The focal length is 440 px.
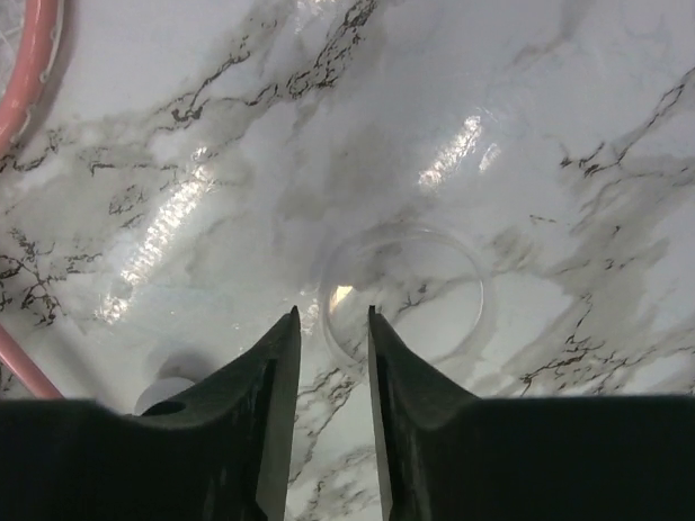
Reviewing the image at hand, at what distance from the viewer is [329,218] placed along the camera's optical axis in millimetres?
154

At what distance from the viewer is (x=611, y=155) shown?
0.150 meters

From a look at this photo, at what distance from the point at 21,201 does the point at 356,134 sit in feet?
0.370

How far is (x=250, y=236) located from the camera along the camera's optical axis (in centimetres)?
15.5

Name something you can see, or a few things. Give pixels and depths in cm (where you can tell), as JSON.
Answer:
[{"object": "clear round lid", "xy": [406, 292]}, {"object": "pale pink frames", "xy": [16, 101], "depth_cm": 12.5}]

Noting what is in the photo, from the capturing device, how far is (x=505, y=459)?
3.1 centimetres

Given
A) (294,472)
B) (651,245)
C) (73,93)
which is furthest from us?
(294,472)

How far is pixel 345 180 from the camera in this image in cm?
14.9

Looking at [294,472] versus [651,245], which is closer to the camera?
[651,245]

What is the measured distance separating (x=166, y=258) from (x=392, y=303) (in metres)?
0.084

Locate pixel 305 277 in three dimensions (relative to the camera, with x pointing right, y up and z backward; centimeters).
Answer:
(-1.5, -0.6, -16.3)

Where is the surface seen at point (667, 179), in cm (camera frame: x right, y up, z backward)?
(11.3, 2.9, -15.4)

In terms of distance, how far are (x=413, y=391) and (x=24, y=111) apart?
13.2 cm

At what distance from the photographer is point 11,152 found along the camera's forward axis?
5.49 inches

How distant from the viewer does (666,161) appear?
0.497 ft

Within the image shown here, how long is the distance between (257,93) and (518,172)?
0.295 ft

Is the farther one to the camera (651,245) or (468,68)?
(651,245)

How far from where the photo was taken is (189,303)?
0.164 meters
